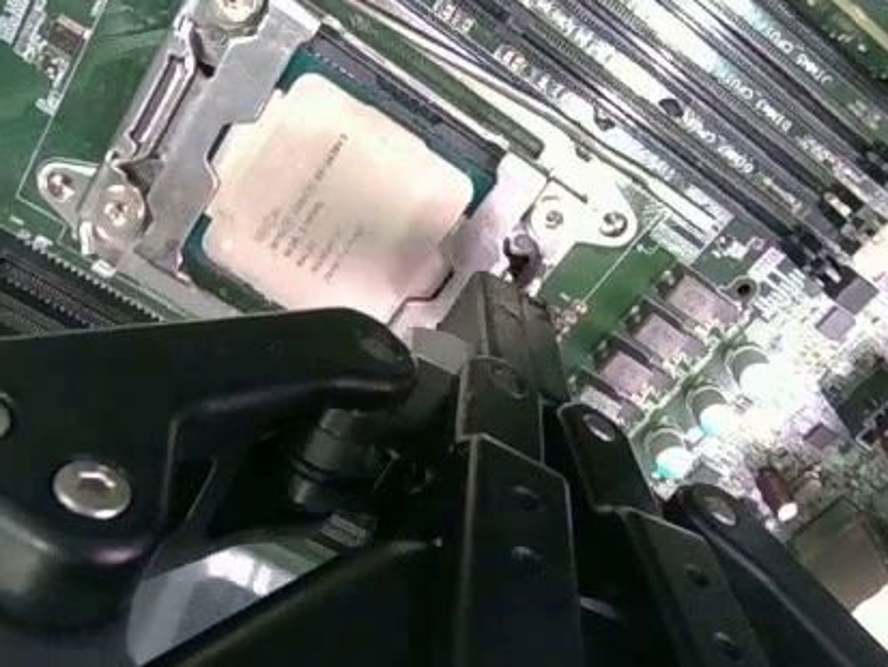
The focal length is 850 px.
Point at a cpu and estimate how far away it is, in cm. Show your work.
Position in the image: (336, 203)
Endpoints: (226, 143), (442, 280)
Span in the image = sqrt((442 - 226)**2 + (280 - 143)**2) = 256 px
Real span ~ 4.8 cm
Distance = focal length * real span / span in the image = 850 * 4.8 / 256 = 15.9 cm
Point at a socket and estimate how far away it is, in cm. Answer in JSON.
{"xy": [188, 95], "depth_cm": 15.4}
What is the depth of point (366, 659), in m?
0.072
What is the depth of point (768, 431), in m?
0.197
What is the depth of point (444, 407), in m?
0.120
